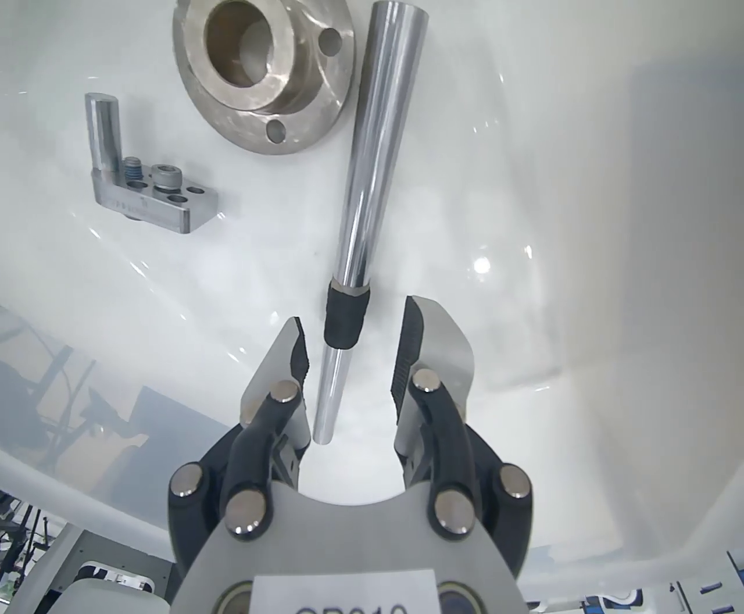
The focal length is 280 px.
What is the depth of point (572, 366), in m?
0.165
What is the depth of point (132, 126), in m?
0.111
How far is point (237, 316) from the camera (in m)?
0.164
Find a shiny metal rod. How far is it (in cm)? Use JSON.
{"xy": [396, 35], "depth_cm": 8.1}
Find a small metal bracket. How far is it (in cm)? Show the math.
Location: (184, 207)
Endpoints: (88, 132), (192, 230)
Span in the image = sqrt((192 - 88)**2 + (230 - 132)**2) = 143 px
Physical span ~ 5.3 cm
Distance = focal length * physical span / span in the image = 280 * 5.3 / 143 = 10.4 cm
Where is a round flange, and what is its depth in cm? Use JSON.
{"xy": [228, 56], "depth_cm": 9.1}
